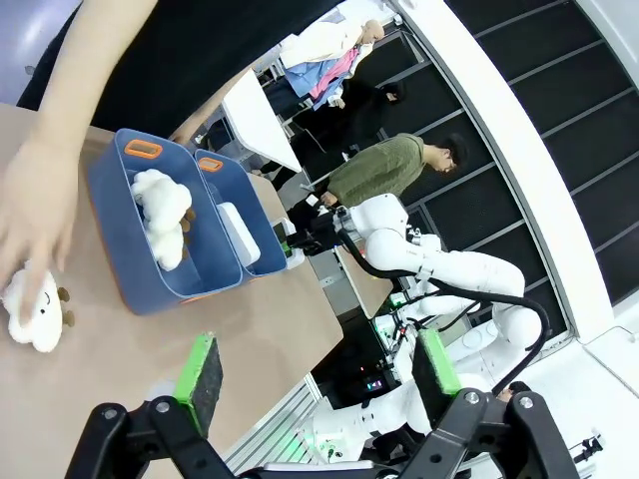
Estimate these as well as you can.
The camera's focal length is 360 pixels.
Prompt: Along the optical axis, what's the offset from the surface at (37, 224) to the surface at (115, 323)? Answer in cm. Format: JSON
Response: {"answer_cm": 15}

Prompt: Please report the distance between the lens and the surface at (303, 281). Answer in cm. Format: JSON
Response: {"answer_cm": 107}

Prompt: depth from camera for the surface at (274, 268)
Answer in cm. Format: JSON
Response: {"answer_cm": 80}

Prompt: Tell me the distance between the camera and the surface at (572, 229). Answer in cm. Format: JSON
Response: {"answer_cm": 345}

